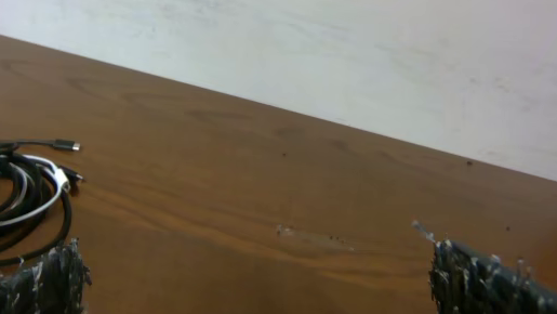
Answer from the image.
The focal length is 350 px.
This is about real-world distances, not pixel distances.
The distance from the point at (388, 185) to the point at (131, 46) is 47 centimetres.
Relative to the camera, the point at (131, 46) sits at a depth of 58 centimetres.
Of the point at (221, 94) and the point at (102, 120), the more remote from the camera is the point at (221, 94).
